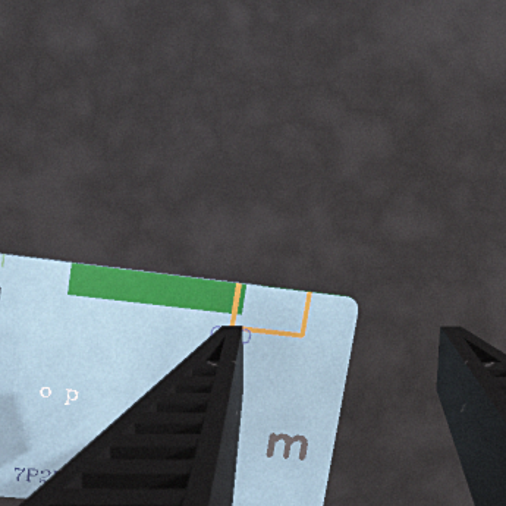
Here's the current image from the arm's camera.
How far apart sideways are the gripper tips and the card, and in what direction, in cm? 4.8 left
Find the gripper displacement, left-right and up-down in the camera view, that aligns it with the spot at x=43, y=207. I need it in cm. 6.1 left, 2.3 up
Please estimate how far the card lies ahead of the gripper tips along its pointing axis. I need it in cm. 2.3
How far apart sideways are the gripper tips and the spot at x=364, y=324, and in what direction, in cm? 0.8 right
